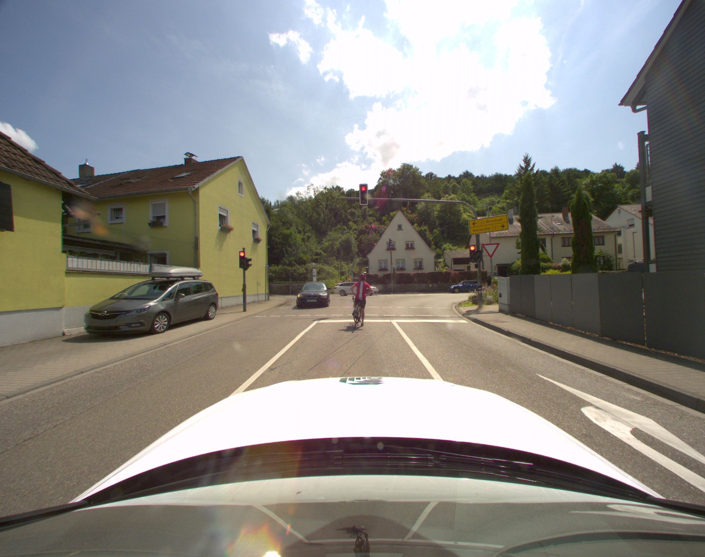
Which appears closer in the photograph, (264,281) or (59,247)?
(59,247)

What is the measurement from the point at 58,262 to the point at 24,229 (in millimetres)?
1043

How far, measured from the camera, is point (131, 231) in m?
14.2

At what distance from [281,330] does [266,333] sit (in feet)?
1.59

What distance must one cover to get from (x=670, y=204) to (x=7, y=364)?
52.8 ft

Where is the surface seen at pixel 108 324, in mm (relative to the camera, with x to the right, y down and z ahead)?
(-6777, 1268, 7179)

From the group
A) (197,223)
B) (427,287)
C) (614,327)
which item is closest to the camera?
(614,327)

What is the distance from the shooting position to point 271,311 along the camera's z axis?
13.8 meters

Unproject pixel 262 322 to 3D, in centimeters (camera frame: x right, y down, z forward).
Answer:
(-358, 169, 992)

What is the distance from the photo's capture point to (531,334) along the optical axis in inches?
255

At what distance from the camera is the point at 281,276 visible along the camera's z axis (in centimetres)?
3737

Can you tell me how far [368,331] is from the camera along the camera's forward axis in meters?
7.65

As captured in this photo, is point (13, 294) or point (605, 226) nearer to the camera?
point (13, 294)

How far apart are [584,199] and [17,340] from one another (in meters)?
19.1

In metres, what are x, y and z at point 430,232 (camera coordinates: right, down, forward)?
(20.81, -12.31, 74.62)

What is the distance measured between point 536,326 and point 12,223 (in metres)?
13.5

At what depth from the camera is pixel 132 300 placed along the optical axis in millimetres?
7721

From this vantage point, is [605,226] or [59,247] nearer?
[59,247]

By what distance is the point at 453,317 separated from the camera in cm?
1033

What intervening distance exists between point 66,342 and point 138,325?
144cm

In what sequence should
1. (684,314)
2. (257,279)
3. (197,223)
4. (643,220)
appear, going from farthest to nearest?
(257,279) > (197,223) > (643,220) > (684,314)

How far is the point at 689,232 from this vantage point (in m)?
6.91

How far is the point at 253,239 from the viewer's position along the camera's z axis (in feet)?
62.6
